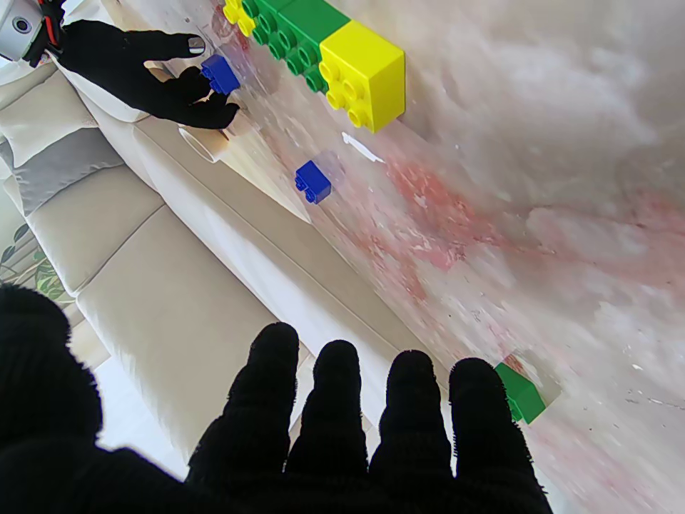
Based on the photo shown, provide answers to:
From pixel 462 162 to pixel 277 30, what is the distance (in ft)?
0.351

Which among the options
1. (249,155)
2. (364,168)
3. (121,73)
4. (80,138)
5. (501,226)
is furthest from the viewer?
(80,138)

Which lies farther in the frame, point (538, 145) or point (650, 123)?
point (538, 145)

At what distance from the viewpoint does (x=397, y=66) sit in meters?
0.158

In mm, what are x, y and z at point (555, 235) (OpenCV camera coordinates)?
(83, -8, 162)

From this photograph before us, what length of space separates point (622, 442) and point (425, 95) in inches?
9.27

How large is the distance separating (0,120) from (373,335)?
0.957m

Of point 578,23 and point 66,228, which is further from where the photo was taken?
point 66,228

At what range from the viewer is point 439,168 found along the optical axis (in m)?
0.196

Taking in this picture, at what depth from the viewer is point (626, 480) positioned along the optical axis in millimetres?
281

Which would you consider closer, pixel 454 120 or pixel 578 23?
pixel 578 23

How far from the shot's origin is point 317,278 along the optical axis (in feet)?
1.930

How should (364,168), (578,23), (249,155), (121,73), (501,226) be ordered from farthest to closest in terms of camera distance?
(249,155) → (121,73) → (364,168) → (501,226) → (578,23)

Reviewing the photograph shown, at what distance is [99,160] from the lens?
742mm

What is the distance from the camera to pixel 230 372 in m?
0.543

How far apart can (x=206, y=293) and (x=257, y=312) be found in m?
0.090

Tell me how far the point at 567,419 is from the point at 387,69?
0.901ft

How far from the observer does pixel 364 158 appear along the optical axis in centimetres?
26.1

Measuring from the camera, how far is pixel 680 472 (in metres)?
0.212

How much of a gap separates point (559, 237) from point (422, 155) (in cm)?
7.4

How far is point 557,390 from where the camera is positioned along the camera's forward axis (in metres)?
0.270

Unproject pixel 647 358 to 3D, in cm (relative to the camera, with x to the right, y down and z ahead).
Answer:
(12.4, 4.2, 17.0)

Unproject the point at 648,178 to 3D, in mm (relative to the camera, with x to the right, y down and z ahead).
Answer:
(83, -21, 114)
